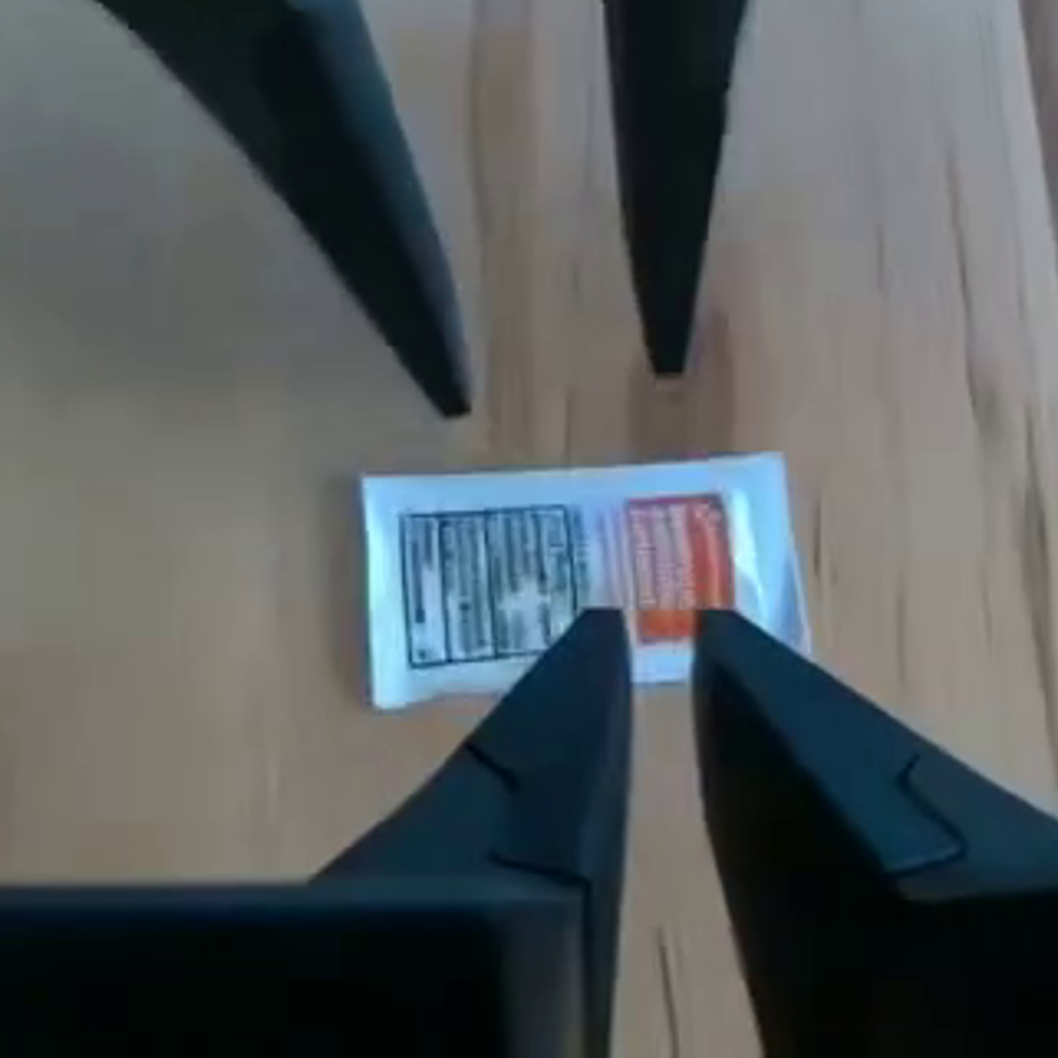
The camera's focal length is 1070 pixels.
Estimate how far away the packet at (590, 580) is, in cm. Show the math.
Real size ≈ 6.3 cm
Edges: (371, 594), (795, 567)
Size in pixels = √((795 - 371)² + (594 - 567)²) = 425 px
Depth = focal length × real size / size in pixels = 1070 × 6.3 / 425 = 15.9 cm
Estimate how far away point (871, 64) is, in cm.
18.6
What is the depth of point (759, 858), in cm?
8.0
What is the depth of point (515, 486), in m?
0.16
